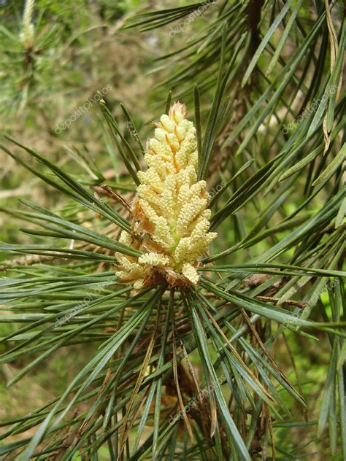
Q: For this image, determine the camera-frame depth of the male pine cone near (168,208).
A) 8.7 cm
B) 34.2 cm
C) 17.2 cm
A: C)
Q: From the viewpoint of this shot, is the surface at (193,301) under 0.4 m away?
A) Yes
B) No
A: A)
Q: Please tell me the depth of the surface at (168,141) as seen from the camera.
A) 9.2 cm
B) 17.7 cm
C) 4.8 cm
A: B)
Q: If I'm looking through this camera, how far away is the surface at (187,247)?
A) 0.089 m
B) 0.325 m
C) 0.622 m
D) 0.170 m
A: D)
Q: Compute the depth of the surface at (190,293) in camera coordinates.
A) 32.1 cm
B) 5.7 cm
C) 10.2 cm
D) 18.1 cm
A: D)
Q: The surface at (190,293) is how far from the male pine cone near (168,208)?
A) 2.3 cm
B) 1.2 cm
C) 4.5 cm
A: A)
